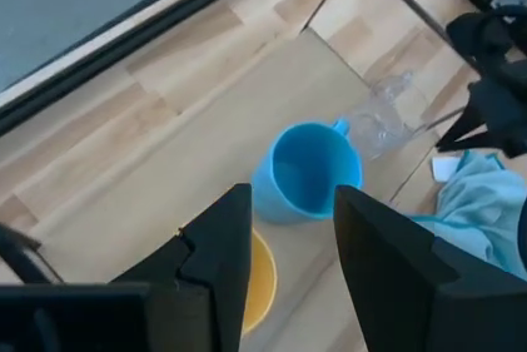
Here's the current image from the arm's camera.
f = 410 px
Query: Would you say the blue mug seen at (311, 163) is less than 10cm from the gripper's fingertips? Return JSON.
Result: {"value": false}
